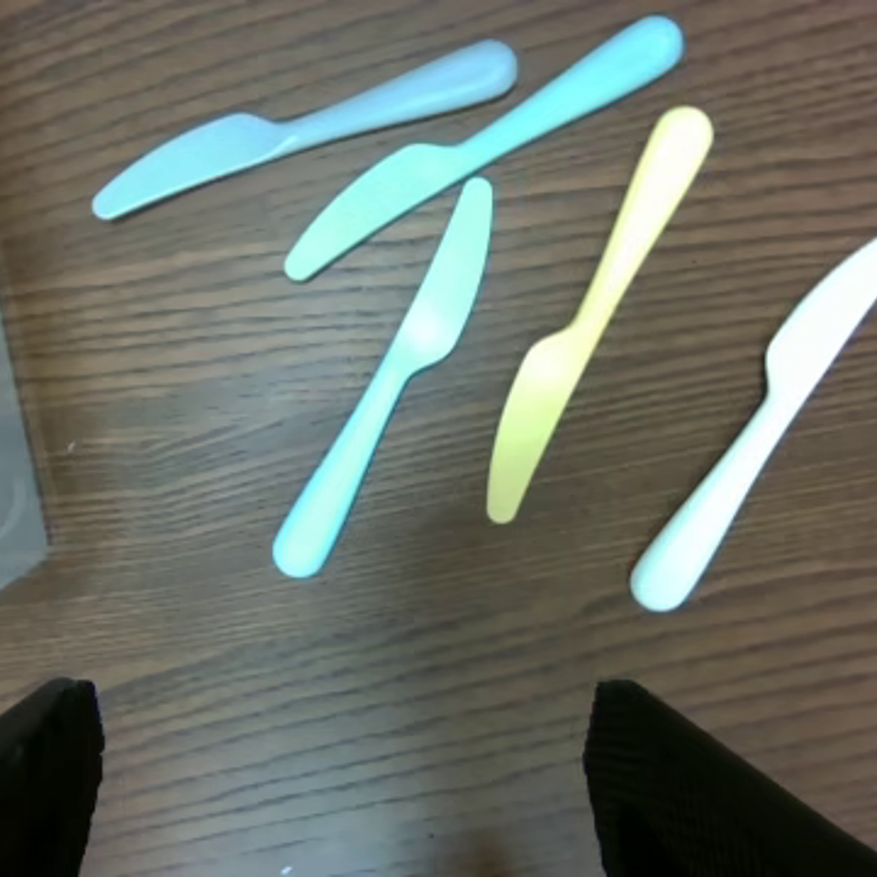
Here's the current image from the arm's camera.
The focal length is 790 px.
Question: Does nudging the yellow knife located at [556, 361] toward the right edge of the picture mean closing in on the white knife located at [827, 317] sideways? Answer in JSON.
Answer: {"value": "yes"}

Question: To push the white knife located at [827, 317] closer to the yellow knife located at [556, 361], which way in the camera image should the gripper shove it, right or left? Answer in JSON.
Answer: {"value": "left"}

